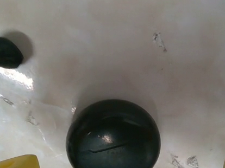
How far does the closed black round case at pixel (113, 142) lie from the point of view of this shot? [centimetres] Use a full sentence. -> The camera sees the closed black round case at pixel (113, 142) at a depth of 10.8 centimeters.
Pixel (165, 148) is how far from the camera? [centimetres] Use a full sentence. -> Seen from the camera, pixel (165, 148) lies at a depth of 12.8 centimeters.
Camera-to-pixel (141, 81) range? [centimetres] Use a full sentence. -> Seen from the camera, pixel (141, 81) lies at a depth of 11.4 centimeters.
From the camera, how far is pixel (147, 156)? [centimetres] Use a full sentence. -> In this image, the depth of pixel (147, 156) is roughly 11.0 centimeters.
